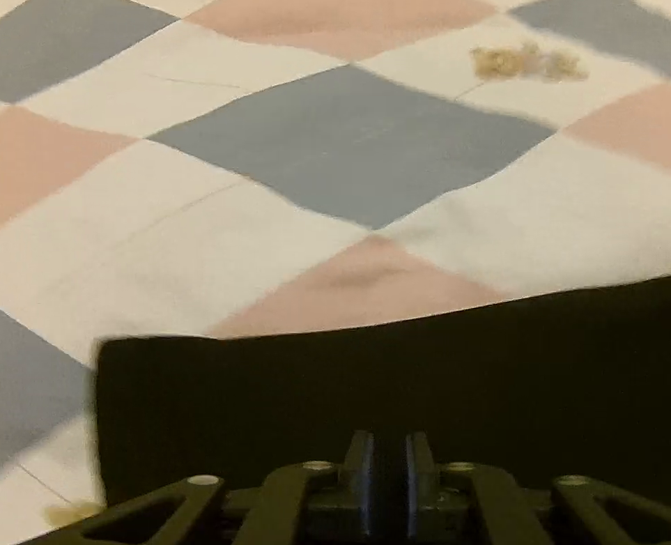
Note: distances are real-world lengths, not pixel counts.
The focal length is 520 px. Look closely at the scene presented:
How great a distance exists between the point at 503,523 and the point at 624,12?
426 millimetres

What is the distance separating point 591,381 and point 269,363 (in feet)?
0.46

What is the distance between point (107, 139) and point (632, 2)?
1.367 feet

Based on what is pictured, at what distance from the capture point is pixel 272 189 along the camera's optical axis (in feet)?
0.82

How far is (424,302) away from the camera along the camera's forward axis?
225 mm

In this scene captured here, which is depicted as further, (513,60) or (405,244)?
(513,60)

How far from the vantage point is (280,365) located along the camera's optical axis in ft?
0.67

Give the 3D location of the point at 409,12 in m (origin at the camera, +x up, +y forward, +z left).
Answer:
(0.179, 0.320, -0.046)

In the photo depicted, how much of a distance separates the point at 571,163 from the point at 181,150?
0.692 feet

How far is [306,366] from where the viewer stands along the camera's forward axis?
20.6 cm

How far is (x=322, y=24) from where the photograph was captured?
314 millimetres

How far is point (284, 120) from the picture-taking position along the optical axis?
275 mm

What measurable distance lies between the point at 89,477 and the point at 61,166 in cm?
16.5

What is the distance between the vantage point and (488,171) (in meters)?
0.26

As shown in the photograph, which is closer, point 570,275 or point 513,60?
point 570,275

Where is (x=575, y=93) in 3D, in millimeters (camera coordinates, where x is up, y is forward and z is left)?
(118, 291, -149)

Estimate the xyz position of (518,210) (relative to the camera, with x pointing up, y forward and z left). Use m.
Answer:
(0.032, 0.250, -0.092)

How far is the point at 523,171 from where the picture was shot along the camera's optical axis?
0.859ft

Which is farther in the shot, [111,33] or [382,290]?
[111,33]

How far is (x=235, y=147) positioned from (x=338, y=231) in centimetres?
7.4

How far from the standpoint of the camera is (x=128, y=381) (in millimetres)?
201
